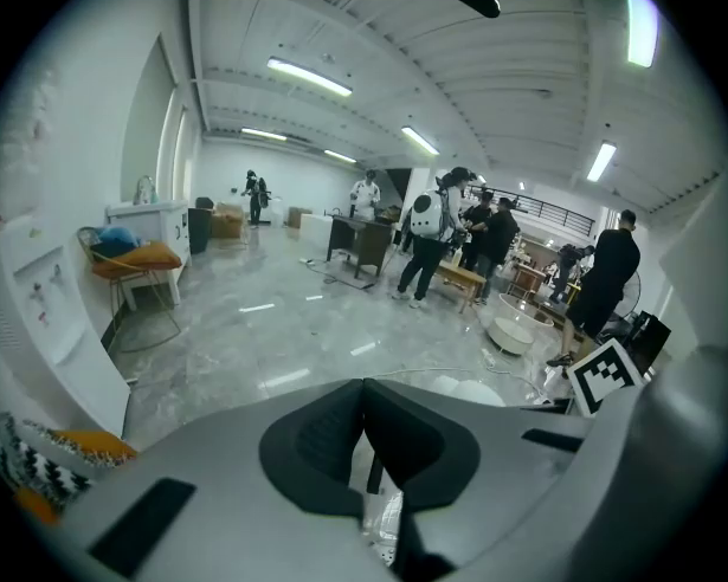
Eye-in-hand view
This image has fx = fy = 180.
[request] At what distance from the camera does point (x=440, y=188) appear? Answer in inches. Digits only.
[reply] 60.1
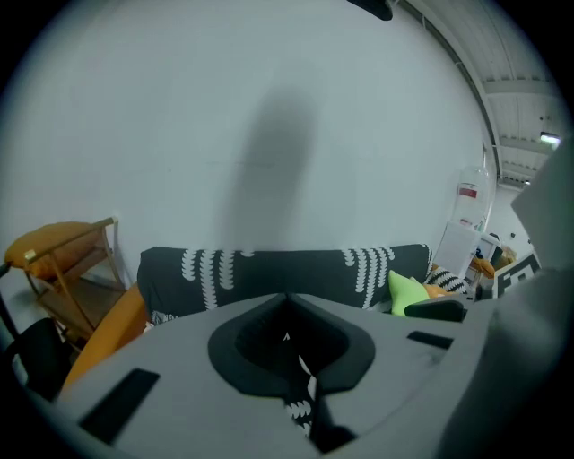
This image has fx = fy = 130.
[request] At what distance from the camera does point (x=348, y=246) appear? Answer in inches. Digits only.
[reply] 21.5
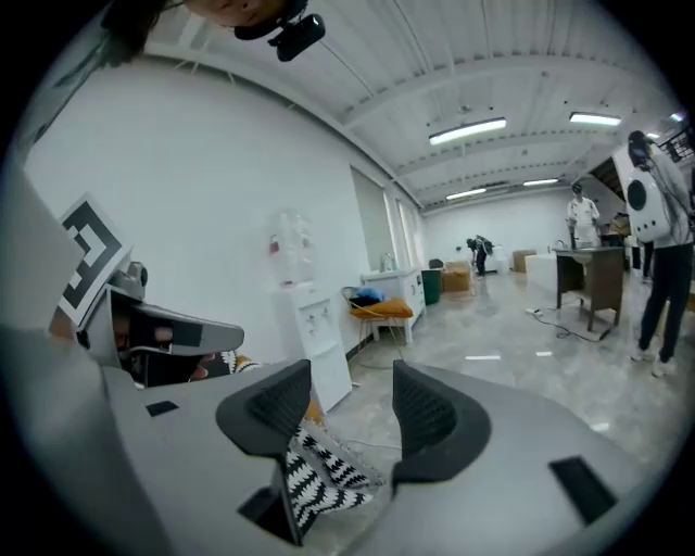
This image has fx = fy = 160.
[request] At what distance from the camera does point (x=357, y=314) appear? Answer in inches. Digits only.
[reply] 54.6
